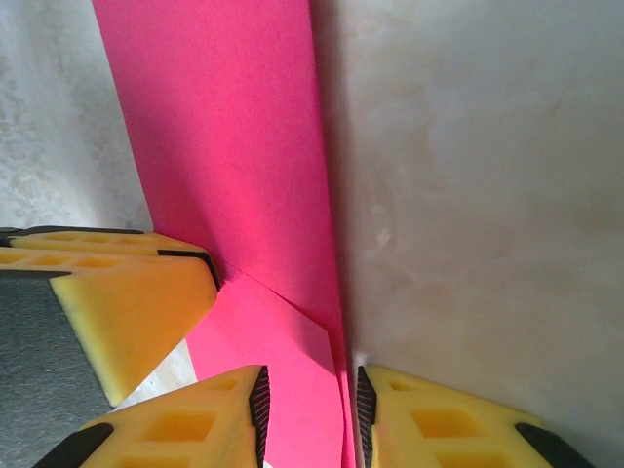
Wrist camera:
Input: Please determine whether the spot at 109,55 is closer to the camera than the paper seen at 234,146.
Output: No.
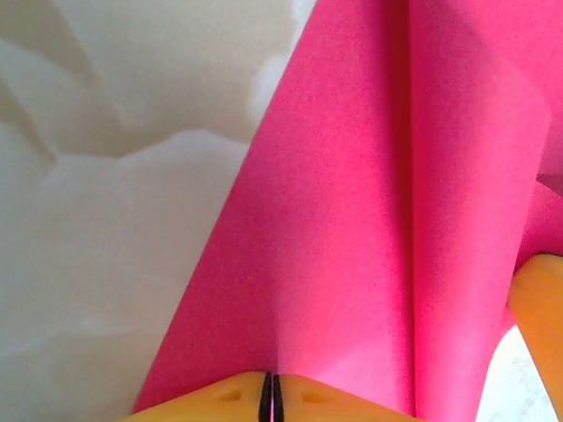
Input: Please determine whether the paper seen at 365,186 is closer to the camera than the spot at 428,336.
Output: Yes.
